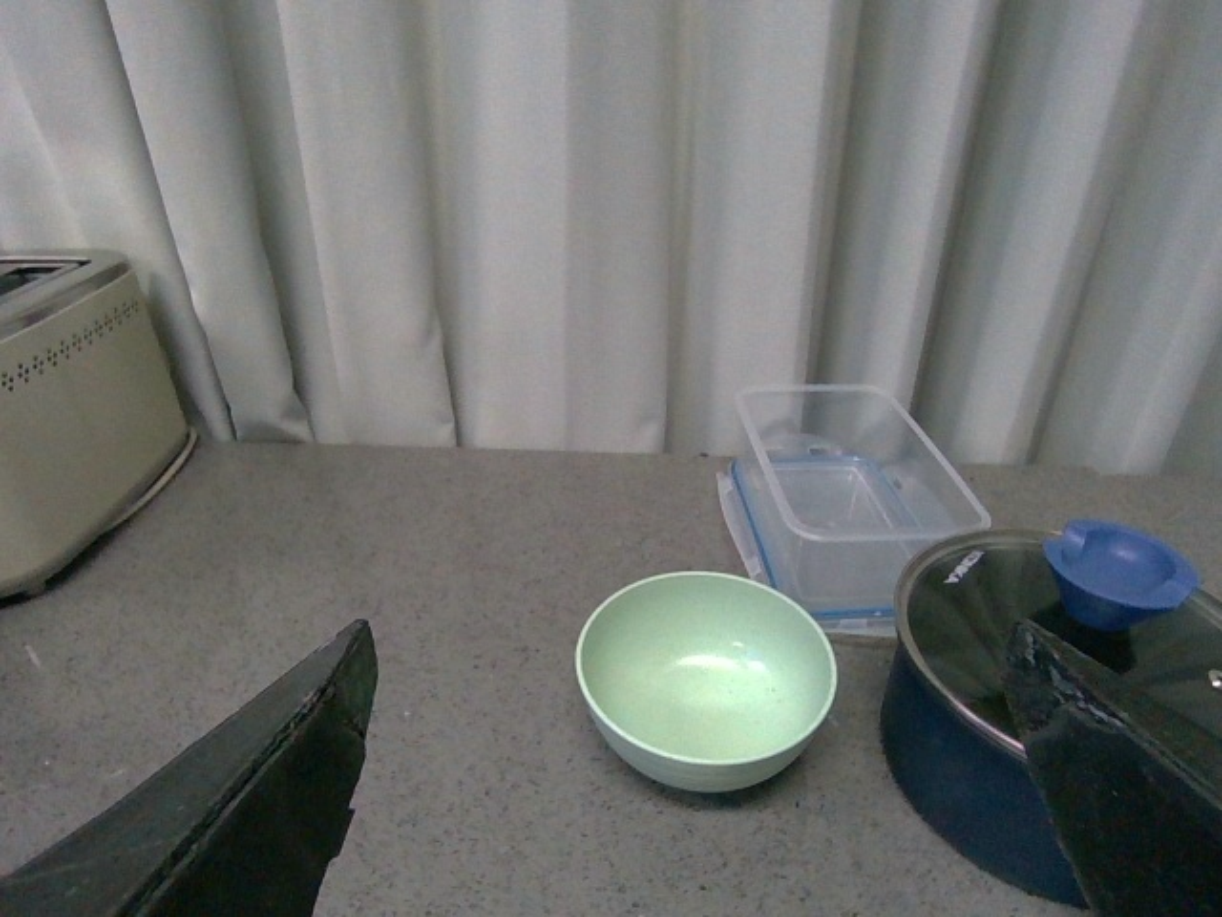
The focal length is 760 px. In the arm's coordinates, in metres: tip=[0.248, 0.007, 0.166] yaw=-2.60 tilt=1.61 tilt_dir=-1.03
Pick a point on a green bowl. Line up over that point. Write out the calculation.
Green bowl: pixel (707, 669)
Where the gripper would land: below the picture
Error right in the picture ≈ 0.041 m
Error up in the picture ≈ 0.261 m
Picture right, in the arm's axes = (cos(yaw), sin(yaw)) = (cos(-2.60), sin(-2.60)) = (-0.857, -0.516)
Picture up, in the arm's axes = (-sin(yaw), cos(yaw)) = (0.516, -0.857)
Move = error right * picture right + error up * picture up = 0.041 * (-0.857, -0.516) + 0.261 * (0.516, -0.857) = (0.100, -0.245) m
New position = tip + move = (0.248, 0.007) + (0.100, -0.245) = (0.348, -0.238) m
Length of the move = sqrt(0.100^2 + (-0.245)^2) = 0.265 m
Lined up to begin with (within 0.02 m)? 0.265 >= 0.02, so no
